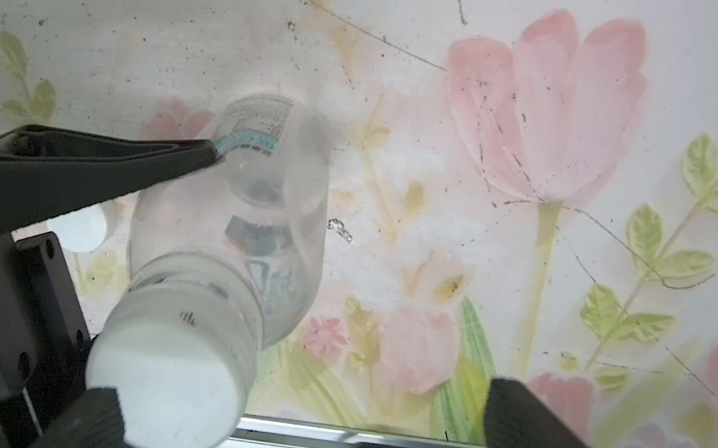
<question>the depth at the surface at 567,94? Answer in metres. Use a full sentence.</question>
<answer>From the viewpoint of this photo, the surface at 567,94 is 0.265 metres away.</answer>
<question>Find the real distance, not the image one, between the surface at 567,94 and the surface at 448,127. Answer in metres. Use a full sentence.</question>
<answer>The segment joining the surface at 567,94 and the surface at 448,127 has a length of 0.064 metres.</answer>
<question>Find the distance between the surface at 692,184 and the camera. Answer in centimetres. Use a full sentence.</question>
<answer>The surface at 692,184 appears at a camera distance of 28.8 centimetres.</answer>
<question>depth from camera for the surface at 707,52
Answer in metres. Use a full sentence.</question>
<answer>Relative to the camera, the surface at 707,52 sits at a depth of 0.260 metres.</answer>
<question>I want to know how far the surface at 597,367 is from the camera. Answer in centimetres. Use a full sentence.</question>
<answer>The surface at 597,367 sits 33.4 centimetres from the camera.</answer>
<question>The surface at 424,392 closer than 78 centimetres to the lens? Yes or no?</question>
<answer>yes</answer>
